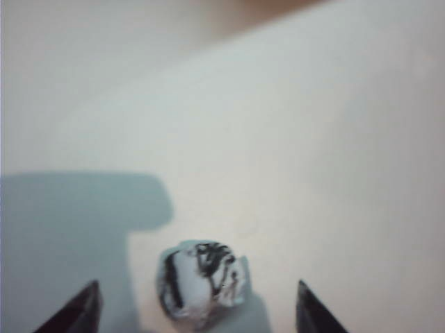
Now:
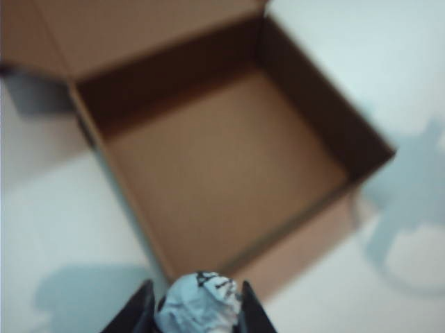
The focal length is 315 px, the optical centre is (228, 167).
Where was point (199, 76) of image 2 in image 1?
out of view
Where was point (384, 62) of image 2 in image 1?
out of view
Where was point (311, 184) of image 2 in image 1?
out of view
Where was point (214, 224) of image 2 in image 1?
out of view
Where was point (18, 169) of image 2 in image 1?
out of view
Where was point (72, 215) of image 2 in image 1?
out of view
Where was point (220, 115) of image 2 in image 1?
out of view
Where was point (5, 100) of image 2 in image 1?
out of view
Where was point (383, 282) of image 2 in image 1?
out of view
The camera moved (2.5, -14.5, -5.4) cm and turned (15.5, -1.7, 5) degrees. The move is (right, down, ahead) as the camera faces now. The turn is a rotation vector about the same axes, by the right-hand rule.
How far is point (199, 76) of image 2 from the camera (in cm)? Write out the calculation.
Same point in image 1: out of view, so can't triangulate
Estimated depth ≈ 34.2 cm
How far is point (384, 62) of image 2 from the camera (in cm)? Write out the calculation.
Same point in image 1: out of view, so can't triangulate
Estimated depth ≈ 39.1 cm
